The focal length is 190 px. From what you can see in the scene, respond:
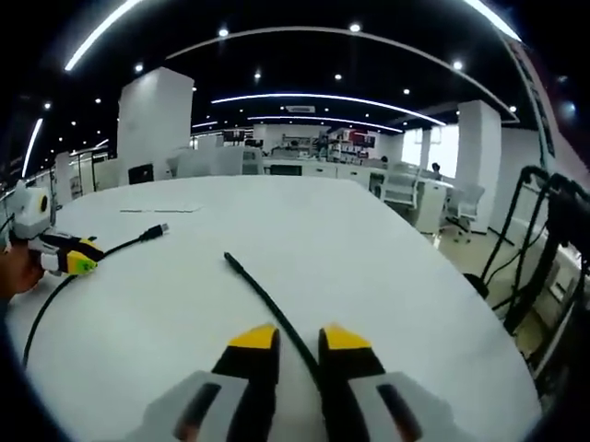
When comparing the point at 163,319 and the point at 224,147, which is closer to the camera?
the point at 163,319

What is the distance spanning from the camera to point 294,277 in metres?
0.186

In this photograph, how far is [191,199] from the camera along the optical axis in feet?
1.534

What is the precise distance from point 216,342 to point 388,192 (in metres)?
2.368

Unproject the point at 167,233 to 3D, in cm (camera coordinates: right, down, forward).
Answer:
(-20.9, 0.0, 26.5)

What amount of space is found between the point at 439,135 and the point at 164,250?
5839mm

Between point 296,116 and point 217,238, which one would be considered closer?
point 217,238

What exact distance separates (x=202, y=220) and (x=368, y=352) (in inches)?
12.94

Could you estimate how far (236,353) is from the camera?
3.11 inches

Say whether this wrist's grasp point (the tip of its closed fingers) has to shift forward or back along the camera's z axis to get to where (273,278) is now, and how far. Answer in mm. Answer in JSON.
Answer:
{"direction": "forward", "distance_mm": 55}

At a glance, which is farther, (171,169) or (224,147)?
(171,169)

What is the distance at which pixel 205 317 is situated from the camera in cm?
12.9

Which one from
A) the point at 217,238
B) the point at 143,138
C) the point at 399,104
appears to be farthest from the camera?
the point at 399,104

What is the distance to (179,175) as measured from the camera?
105.7 centimetres

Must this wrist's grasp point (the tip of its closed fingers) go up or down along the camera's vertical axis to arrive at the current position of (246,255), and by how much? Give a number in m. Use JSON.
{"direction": "up", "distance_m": 0.029}

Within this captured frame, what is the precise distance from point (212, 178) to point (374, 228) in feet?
2.639

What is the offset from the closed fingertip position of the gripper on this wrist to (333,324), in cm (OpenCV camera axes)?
(1.5, 1.2, 0.3)

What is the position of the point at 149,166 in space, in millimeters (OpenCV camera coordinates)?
(-2050, -938, 2021)

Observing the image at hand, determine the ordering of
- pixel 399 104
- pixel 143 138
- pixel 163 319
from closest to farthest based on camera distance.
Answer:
pixel 163 319
pixel 143 138
pixel 399 104

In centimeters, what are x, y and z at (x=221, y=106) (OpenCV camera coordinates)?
(-227.1, -384.8, 464.5)

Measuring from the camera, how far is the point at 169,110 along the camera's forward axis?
2.112 m

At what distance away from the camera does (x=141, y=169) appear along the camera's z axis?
1.950 m

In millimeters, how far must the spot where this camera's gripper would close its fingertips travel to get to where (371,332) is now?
47

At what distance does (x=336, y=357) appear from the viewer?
0.239 ft

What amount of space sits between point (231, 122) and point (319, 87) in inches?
125.01

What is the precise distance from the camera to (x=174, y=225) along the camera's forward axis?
29.8cm

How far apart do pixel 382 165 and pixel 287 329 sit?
13.604 ft
